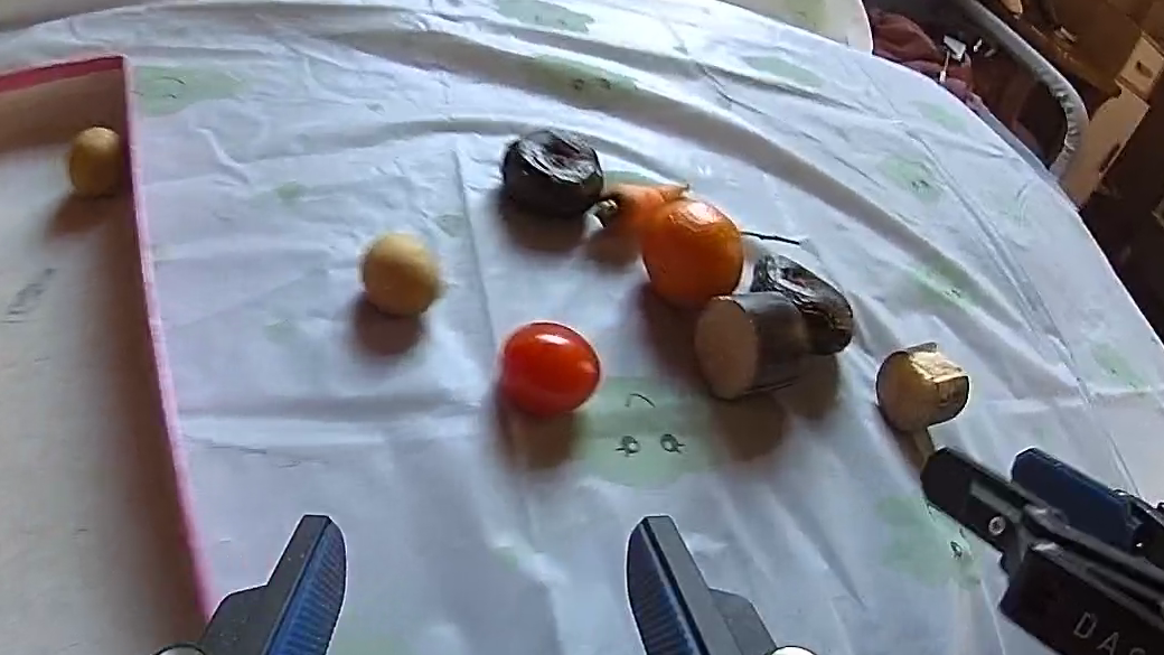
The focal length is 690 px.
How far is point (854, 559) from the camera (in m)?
0.198
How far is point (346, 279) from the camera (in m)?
0.238
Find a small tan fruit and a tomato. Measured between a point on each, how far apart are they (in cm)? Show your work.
Small tan fruit: at (402, 280), depth ≈ 22.1 cm
Tomato: at (545, 361), depth ≈ 20.4 cm
Gap in the image plane ≈ 5.2 cm
Depth gap = 22.1 - 20.4 = 1.7 cm
Straight-line distance = √(gap in the image plane² + depth gap²) = √(5.2² + 1.7²) = 5.5 cm
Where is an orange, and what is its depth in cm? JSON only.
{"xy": [688, 240], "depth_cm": 24.1}
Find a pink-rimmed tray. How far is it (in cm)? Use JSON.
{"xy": [17, 533], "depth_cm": 15.1}
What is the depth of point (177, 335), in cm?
20.8
